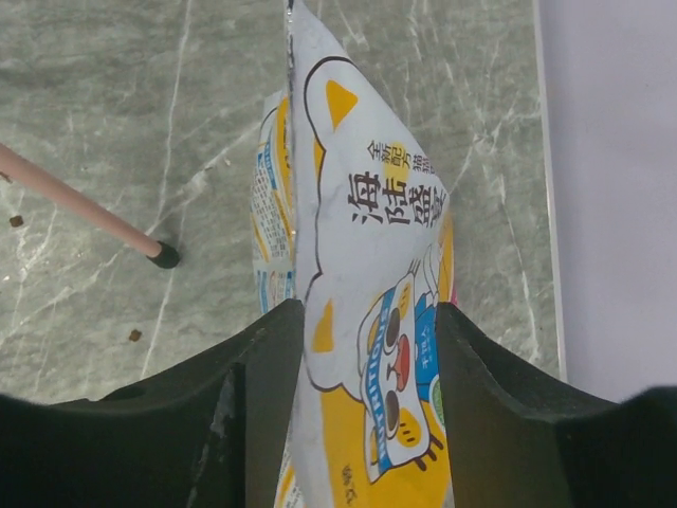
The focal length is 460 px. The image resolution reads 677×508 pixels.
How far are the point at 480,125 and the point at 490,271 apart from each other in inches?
6.21

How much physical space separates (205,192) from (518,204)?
1.067ft

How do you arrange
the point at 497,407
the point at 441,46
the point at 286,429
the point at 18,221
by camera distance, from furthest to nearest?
the point at 441,46, the point at 18,221, the point at 286,429, the point at 497,407

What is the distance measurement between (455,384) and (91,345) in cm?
38.6

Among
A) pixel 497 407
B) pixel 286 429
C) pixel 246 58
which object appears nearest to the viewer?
pixel 497 407

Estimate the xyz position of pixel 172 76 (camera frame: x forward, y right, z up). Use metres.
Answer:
(0.412, -0.143, 0.154)

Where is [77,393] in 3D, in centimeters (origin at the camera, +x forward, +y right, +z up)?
(40.5, -21.7, -11.6)

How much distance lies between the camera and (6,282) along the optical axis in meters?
0.392

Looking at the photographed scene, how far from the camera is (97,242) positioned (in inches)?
15.93

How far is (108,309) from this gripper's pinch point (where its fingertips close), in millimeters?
330

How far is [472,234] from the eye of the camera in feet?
1.575

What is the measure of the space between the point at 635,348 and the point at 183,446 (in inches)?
20.13

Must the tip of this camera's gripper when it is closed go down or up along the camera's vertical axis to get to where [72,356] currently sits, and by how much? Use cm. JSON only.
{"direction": "down", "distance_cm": 6.7}

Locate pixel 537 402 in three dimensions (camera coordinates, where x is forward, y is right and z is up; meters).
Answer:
(0.067, 0.031, -0.023)

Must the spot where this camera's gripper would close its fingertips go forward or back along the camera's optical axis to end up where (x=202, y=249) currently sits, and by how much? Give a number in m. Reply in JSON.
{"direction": "forward", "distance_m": 0.274}

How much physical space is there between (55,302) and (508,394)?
0.417 meters

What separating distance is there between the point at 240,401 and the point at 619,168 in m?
0.481

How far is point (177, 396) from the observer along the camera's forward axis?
74 millimetres

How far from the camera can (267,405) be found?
0.346 ft

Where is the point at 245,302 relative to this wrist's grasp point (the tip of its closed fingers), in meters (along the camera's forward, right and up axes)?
(0.283, -0.093, -0.026)

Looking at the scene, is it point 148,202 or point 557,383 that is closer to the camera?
point 557,383

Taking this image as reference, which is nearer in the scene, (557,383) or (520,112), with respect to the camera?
(557,383)

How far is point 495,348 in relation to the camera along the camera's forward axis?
0.098m

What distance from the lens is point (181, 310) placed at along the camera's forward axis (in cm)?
42.0

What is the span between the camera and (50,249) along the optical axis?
0.397 meters

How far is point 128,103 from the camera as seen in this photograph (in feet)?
1.331

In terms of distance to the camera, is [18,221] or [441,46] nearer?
[18,221]
